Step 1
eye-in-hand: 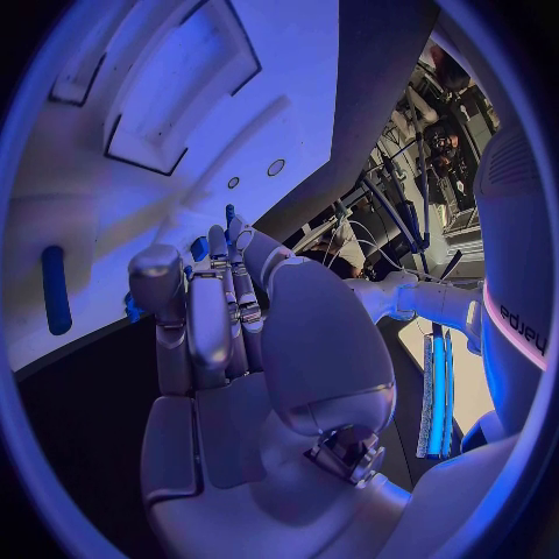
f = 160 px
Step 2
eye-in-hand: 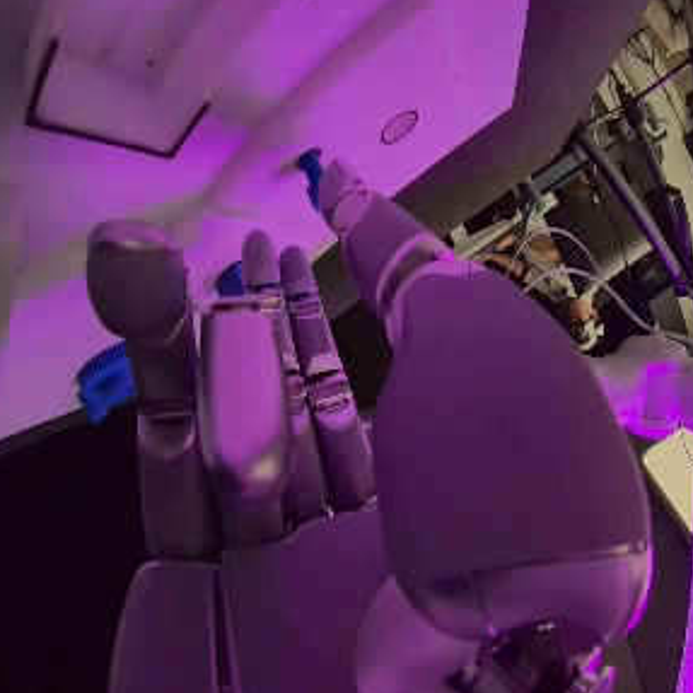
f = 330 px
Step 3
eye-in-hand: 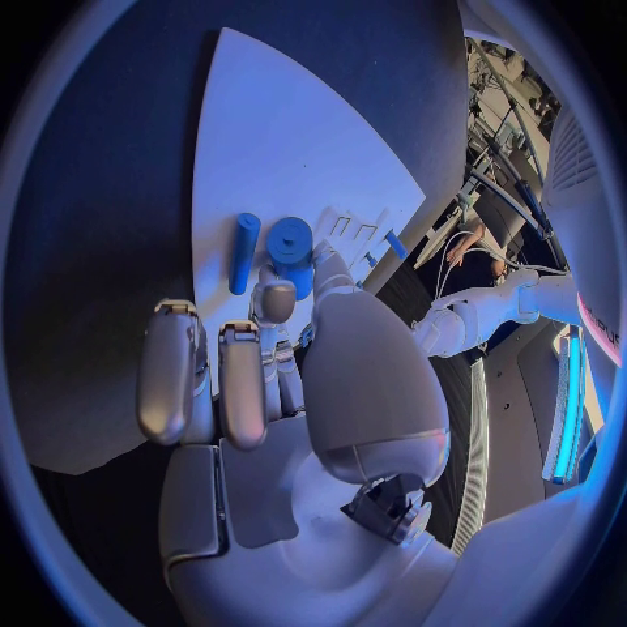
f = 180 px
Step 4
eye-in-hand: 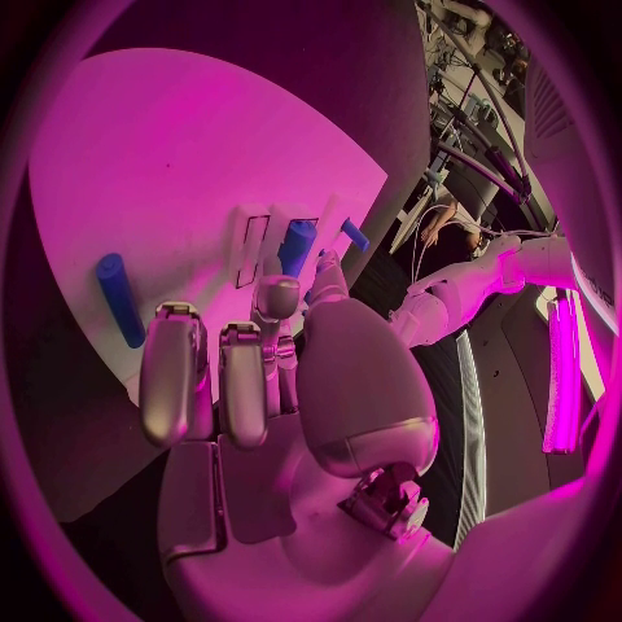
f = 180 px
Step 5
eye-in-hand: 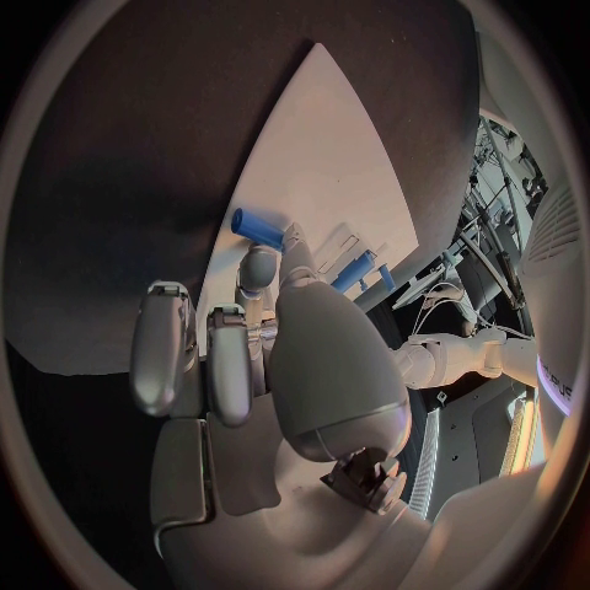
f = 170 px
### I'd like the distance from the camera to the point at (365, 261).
Roughly 17.9 centimeters.

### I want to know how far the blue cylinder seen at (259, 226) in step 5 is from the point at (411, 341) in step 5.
Roughly 43.9 centimeters.

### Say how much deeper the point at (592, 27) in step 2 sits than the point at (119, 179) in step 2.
Roughly 5.2 centimeters.

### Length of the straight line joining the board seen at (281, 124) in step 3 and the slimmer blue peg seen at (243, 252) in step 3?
Roughly 6.3 centimeters.

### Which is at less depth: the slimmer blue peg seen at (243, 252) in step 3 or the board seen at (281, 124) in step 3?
The board.

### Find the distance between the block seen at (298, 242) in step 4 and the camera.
Roughly 13.2 centimeters.

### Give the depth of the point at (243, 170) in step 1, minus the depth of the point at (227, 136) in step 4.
6.2 centimeters.

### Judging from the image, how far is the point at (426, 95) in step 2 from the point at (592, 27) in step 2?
Roughly 15.5 centimeters.

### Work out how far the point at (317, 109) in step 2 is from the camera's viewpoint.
Roughly 11.0 centimeters.

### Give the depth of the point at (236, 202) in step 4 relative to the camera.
Roughly 9.8 centimeters.

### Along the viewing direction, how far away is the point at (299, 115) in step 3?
Roughly 7.1 centimeters.

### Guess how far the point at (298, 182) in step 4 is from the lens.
Roughly 12.7 centimeters.

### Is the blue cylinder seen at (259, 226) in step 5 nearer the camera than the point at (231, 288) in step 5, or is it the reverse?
The blue cylinder seen at (259, 226) in step 5.

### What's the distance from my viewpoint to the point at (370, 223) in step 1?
Roughly 122.4 centimeters.

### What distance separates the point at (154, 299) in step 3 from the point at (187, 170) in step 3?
Roughly 7.5 centimeters.

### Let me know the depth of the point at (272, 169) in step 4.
Roughly 10.2 centimeters.

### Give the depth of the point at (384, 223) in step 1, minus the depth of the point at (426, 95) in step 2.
102.5 centimeters.

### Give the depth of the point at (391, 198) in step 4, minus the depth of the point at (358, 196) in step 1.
-74.1 centimeters.

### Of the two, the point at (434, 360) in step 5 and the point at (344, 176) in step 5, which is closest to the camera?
The point at (344, 176) in step 5.

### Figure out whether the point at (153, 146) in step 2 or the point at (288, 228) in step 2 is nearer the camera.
The point at (153, 146) in step 2.

